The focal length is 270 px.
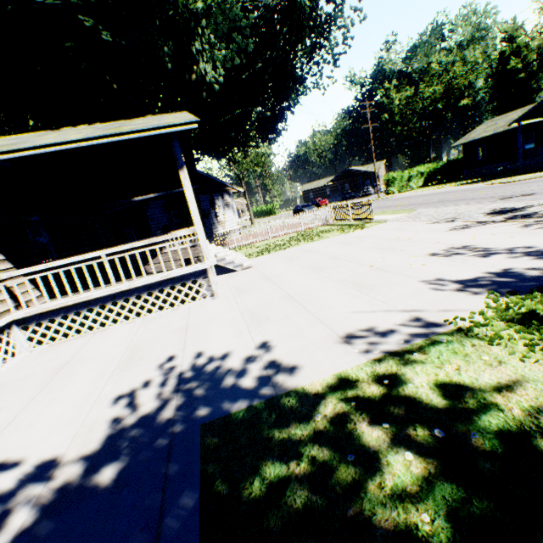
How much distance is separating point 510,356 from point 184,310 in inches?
265

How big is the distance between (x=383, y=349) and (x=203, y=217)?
22.2 metres

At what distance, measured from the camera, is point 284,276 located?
8562mm

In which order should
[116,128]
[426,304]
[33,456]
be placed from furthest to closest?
[116,128] > [426,304] > [33,456]

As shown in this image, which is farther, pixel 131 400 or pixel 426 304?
pixel 426 304

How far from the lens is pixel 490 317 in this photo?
3730 millimetres

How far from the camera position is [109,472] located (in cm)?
272

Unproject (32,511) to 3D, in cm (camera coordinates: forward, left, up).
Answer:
(249, 219, -220)

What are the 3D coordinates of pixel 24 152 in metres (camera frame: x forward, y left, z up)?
(5.73, 5.22, 2.52)

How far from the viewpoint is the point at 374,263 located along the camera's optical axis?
7680mm

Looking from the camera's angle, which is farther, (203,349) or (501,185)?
(501,185)

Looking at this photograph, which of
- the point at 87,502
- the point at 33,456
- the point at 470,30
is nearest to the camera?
the point at 87,502

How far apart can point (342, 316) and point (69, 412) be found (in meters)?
4.47

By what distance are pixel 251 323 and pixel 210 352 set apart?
1.09 meters

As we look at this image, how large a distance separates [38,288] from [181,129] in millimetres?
6242

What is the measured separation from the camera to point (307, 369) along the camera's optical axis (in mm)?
3615

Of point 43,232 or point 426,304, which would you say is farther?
point 43,232

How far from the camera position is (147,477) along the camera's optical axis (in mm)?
2562

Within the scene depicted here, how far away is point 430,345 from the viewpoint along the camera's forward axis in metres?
3.51

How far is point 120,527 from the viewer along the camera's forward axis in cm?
217

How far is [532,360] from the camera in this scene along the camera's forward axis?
114 inches

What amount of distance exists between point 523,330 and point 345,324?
87.9 inches

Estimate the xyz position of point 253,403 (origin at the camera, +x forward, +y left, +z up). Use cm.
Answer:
(321, 22, -156)
